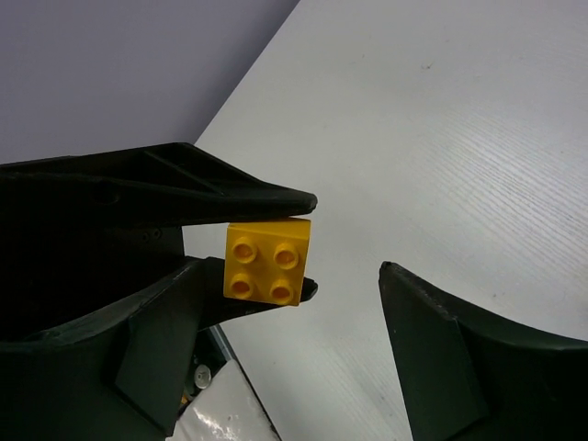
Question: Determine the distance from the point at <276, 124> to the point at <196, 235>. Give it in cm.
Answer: Roughly 21 centimeters.

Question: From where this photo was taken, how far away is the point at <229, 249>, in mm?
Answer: Roughly 141 millimeters.

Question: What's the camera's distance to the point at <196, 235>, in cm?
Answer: Roughly 57 centimeters.

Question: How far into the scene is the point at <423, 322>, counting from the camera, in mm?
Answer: Roughly 98 millimeters.

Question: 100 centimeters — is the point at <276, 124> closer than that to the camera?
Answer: Yep.

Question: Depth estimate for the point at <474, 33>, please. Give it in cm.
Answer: Roughly 39 centimeters.

